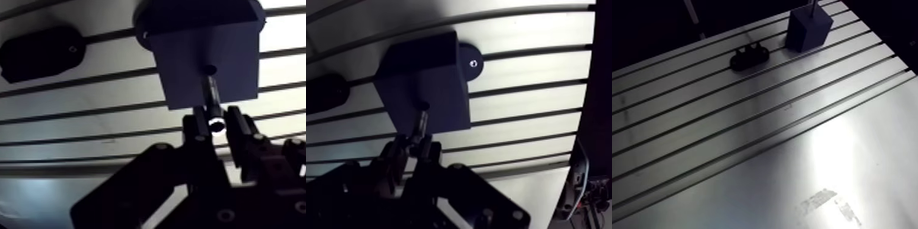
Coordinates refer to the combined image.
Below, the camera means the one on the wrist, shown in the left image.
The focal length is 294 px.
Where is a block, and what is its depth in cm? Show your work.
Pixel: (205, 34)
Opposite edges: (151, 51), (259, 36)
Apparent size = √((259 - 151)² + (51 - 36)²) = 109 px
True size ≈ 7.5 cm
Depth = focal length × true size / apparent size = 294 × 7.5 / 109 = 20.2 cm
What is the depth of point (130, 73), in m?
0.311
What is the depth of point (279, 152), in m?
0.121
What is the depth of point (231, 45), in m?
0.195
